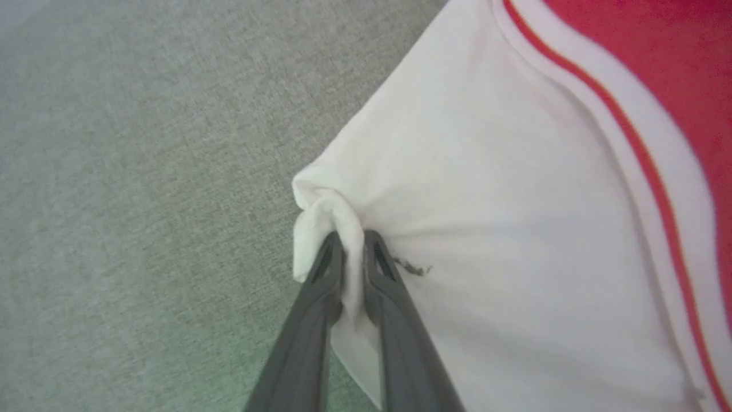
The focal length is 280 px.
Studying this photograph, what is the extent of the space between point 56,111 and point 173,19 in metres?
0.06

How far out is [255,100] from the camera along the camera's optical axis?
99mm

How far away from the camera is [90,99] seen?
0.11 metres

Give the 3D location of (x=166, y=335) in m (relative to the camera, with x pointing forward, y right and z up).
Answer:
(0.094, -0.067, -0.046)

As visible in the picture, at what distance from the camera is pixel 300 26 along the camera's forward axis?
10.2cm

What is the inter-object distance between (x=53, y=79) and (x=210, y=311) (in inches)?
4.88

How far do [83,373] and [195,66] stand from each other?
117mm

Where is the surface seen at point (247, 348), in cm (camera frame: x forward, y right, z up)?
(9.1, -3.8, -4.9)

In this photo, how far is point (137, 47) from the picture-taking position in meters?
0.11

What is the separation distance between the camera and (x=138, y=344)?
94 millimetres

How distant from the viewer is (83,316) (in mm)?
95

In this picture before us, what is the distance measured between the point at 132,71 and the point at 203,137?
46 millimetres

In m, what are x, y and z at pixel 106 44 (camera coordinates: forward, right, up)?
(0.113, -0.109, 0.066)

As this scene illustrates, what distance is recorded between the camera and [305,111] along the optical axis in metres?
0.10

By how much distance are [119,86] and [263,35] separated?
6.2 cm

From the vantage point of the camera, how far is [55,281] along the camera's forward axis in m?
0.10

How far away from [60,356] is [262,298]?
7.9 centimetres

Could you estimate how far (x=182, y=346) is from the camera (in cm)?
9.3
